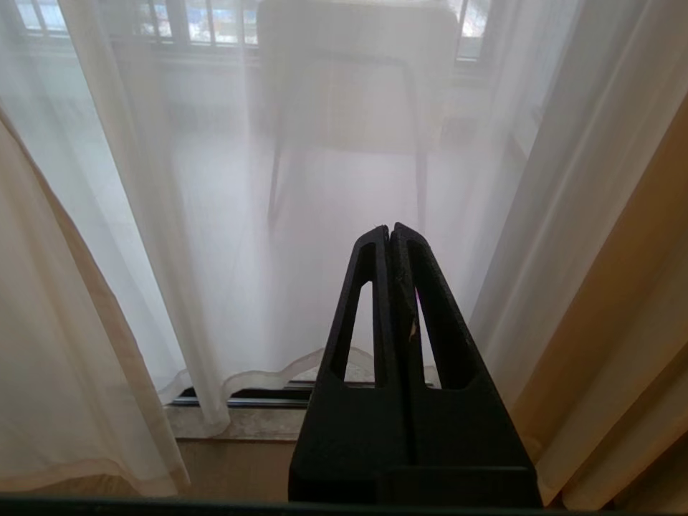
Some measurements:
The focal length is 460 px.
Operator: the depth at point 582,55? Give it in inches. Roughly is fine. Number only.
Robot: 21
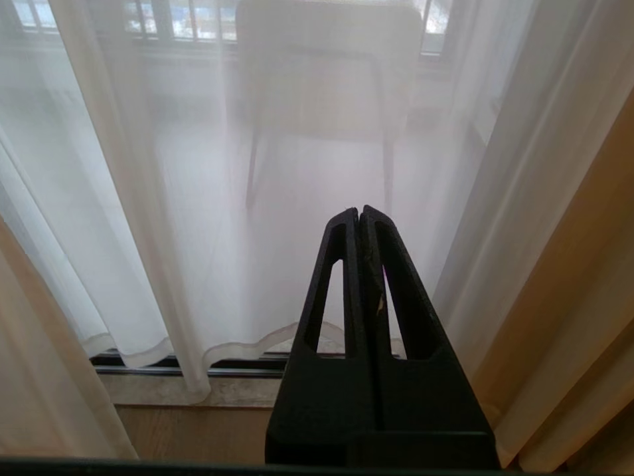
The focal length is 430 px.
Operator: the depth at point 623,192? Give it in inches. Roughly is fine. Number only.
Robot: 22
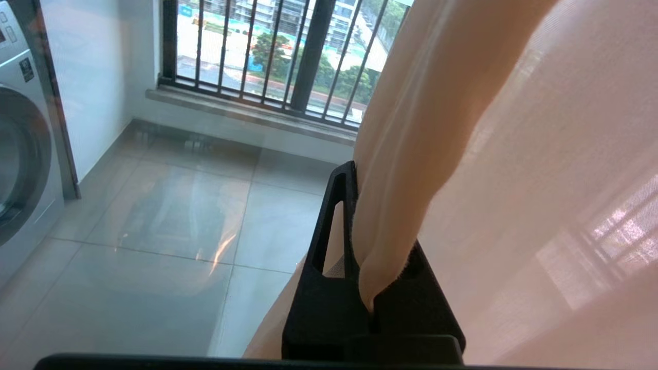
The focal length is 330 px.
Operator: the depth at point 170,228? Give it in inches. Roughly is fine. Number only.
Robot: 56
